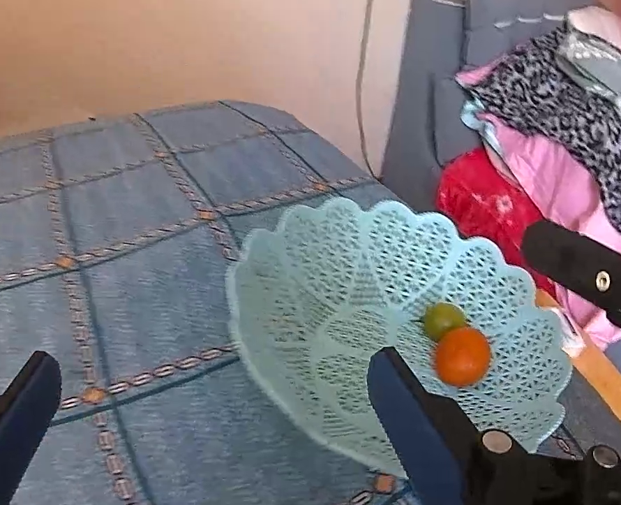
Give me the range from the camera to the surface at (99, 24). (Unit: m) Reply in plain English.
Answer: The camera is separated from the surface at (99, 24) by 0.908 meters.
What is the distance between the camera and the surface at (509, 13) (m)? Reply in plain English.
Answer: From the lens, the surface at (509, 13) is about 1.297 meters away.
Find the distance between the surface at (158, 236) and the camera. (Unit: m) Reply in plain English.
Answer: The scene depth at the surface at (158, 236) is 0.340 meters.
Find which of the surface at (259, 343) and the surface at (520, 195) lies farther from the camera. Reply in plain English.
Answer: Seen from the camera, of the surface at (259, 343) and the surface at (520, 195) the further one is the surface at (520, 195).
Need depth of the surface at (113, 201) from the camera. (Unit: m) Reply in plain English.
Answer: The image puts the surface at (113, 201) at a depth of 0.368 meters.
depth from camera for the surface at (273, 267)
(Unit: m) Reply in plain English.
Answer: From the lens, the surface at (273, 267) is about 0.275 meters away.
